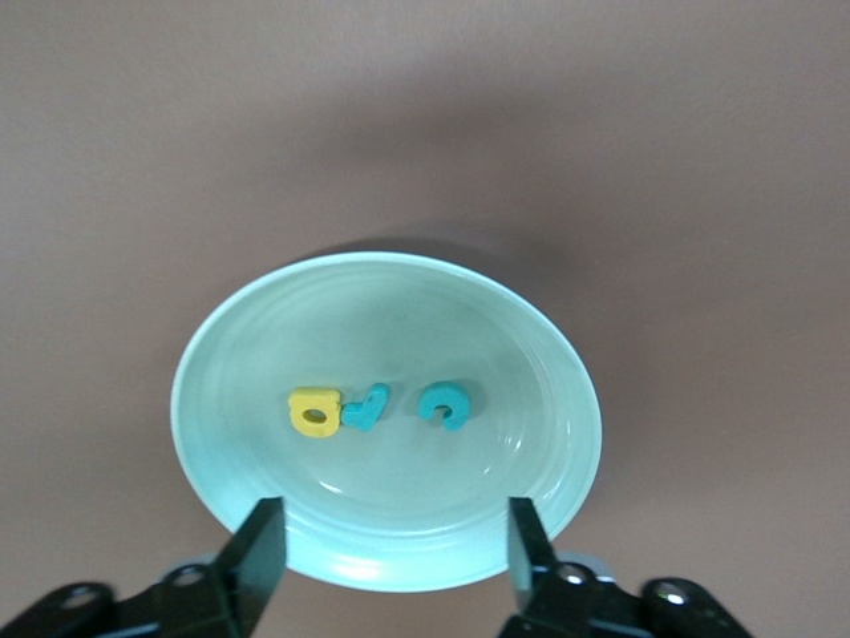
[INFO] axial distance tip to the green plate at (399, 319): 6.7 cm
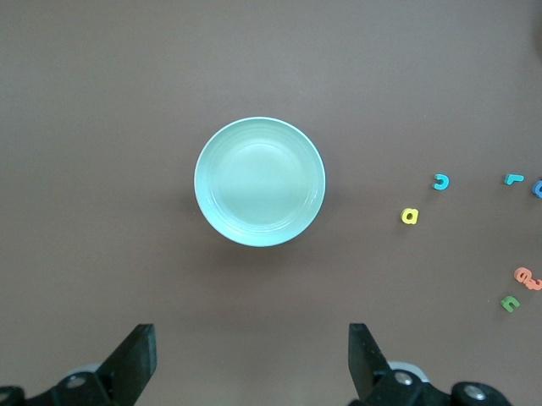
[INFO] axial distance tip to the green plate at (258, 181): 35.5 cm
